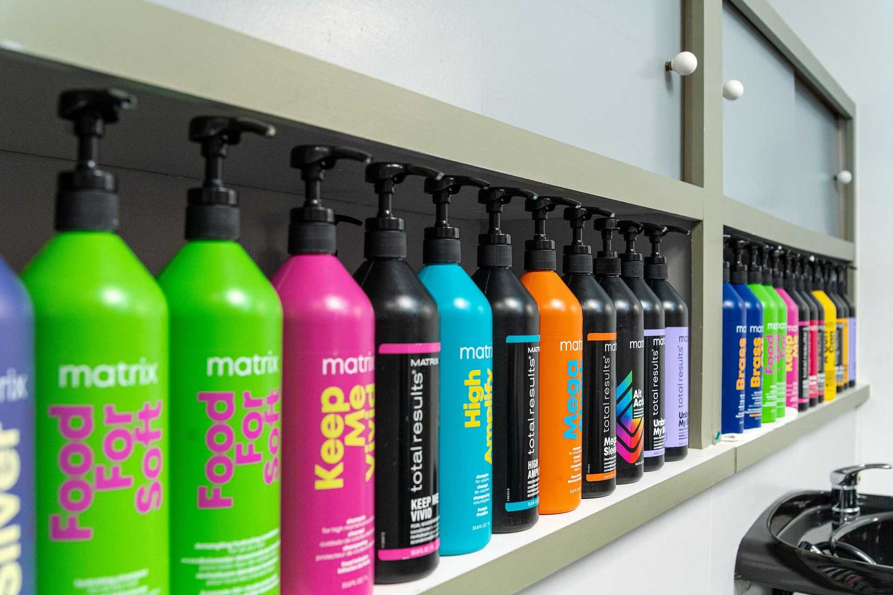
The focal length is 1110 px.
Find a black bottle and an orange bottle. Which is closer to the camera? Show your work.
Black bottle: pixel (400, 384), depth ≈ 85.4 cm
Orange bottle: pixel (556, 367), depth ≈ 106.2 cm
Depths: 85.4 < 106.2
Closer to the camera: black bottle
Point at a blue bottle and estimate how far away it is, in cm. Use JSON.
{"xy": [462, 382], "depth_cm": 93.0}
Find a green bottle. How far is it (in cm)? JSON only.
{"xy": [767, 333], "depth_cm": 164.2}
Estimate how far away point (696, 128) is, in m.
1.49
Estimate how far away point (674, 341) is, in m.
1.34
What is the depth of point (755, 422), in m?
1.61
